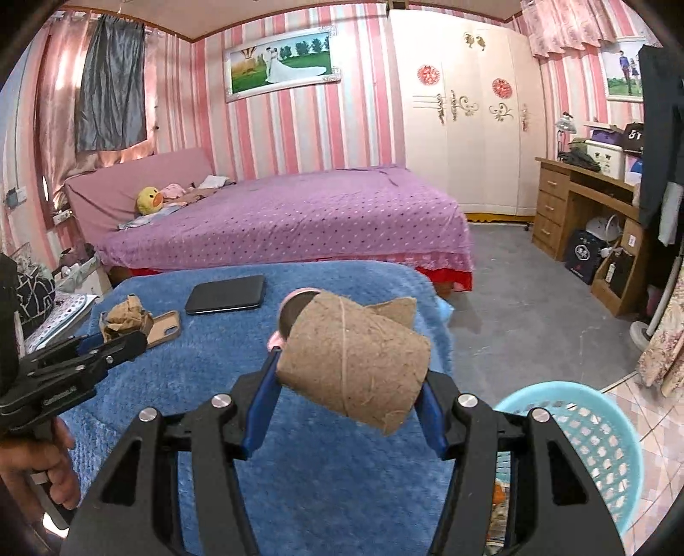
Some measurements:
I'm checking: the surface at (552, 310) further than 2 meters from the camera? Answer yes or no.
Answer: No.
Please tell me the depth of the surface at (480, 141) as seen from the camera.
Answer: Approx. 1.908 meters.
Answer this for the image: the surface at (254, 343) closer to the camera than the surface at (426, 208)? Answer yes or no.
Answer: Yes.
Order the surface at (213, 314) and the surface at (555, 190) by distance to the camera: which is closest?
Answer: The surface at (213, 314).
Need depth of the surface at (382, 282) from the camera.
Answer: Approx. 0.436 meters.
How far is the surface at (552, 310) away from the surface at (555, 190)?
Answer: Approx. 1.008 meters.
